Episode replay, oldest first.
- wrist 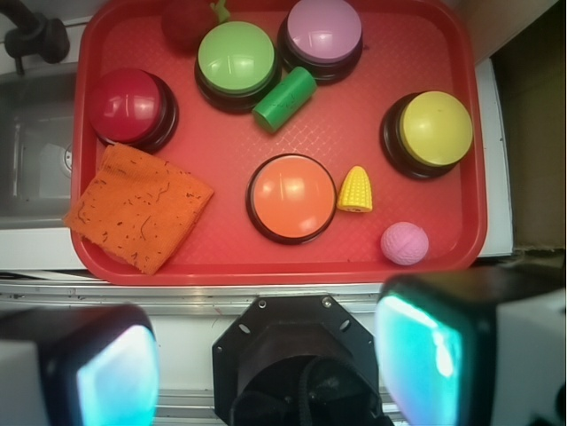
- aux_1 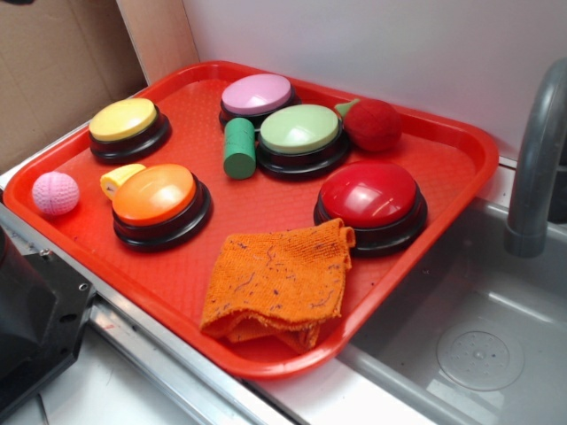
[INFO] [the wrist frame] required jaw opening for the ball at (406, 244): 1.7 inches
